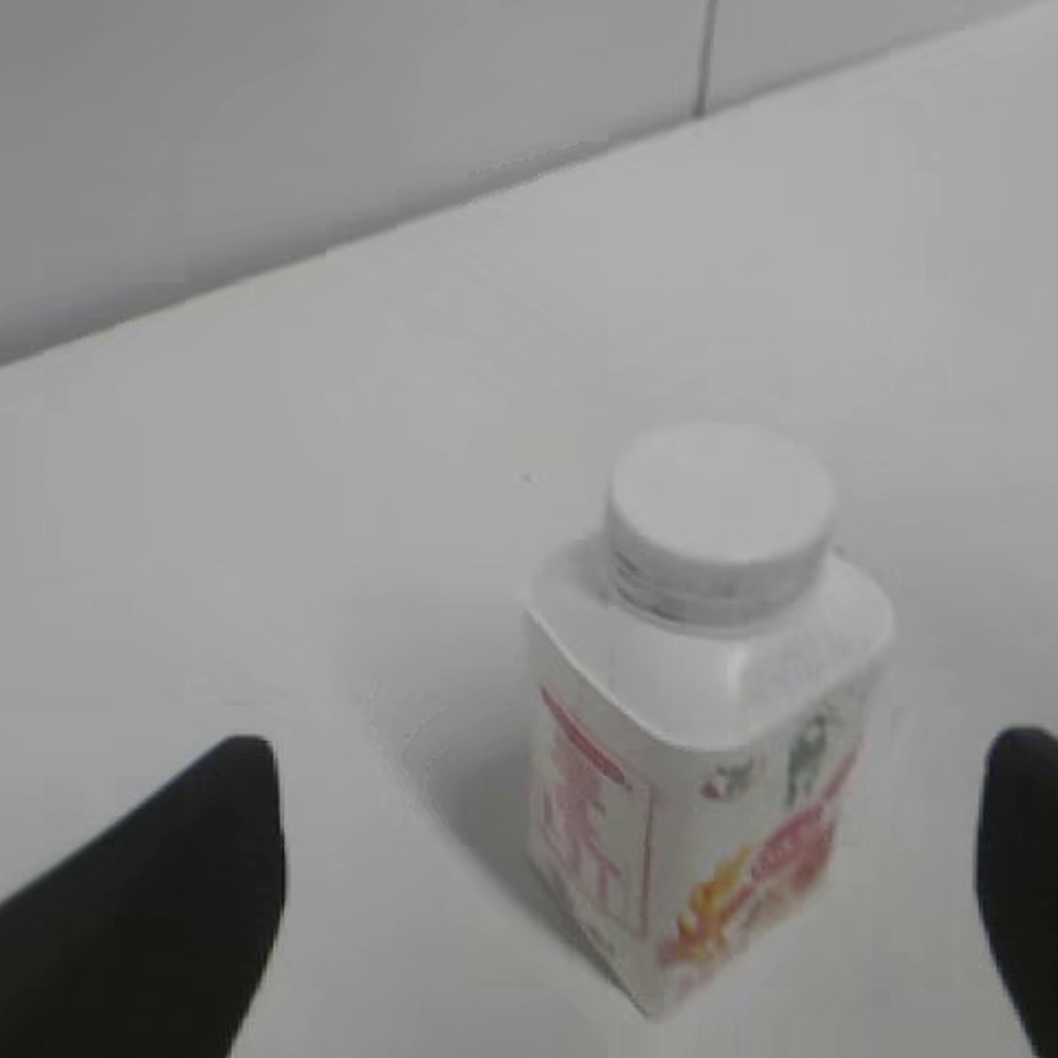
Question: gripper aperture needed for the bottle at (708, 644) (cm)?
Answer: I'd put it at 6.3cm.

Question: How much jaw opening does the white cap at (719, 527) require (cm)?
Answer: Roughly 3.6cm.

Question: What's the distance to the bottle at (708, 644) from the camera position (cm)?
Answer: About 17.7cm.

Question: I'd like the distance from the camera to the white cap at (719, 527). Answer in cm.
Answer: The white cap at (719, 527) sits about 17.2cm away.

